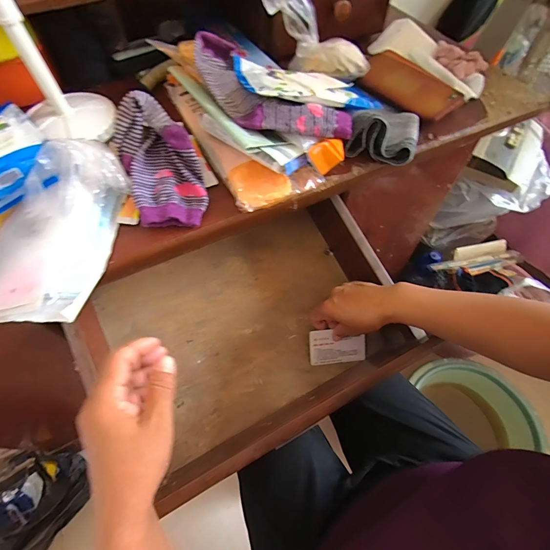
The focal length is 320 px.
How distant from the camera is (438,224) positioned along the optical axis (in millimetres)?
834

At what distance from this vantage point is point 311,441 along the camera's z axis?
0.47 m

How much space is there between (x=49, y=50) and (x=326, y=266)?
50.1 centimetres

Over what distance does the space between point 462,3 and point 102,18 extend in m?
0.85

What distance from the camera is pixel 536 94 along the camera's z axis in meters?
0.45

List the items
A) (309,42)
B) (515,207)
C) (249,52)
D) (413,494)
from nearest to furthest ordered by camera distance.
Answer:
(413,494), (309,42), (249,52), (515,207)

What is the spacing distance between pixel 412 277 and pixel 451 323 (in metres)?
0.57

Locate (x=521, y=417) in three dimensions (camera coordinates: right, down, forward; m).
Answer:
(0.590, 0.341, 0.772)

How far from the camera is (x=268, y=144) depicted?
1.161 feet

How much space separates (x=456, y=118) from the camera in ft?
1.46

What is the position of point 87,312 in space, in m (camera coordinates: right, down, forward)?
(-0.251, 0.051, 0.432)

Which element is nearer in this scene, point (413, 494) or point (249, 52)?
point (413, 494)

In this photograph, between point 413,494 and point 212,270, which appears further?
point 212,270

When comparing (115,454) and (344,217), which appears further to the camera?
(344,217)

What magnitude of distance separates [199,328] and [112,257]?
0.608ft

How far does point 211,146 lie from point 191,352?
284 millimetres

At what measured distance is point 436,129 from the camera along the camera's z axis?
1.455 feet

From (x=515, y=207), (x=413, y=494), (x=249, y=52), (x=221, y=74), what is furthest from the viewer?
(x=515, y=207)

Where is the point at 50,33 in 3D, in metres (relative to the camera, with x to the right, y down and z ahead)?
(-0.301, -0.324, 0.432)

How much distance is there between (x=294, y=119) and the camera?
359 millimetres

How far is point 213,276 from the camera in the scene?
1.674 ft

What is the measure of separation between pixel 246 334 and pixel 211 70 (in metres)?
0.35

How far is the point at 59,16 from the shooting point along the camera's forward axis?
421 millimetres
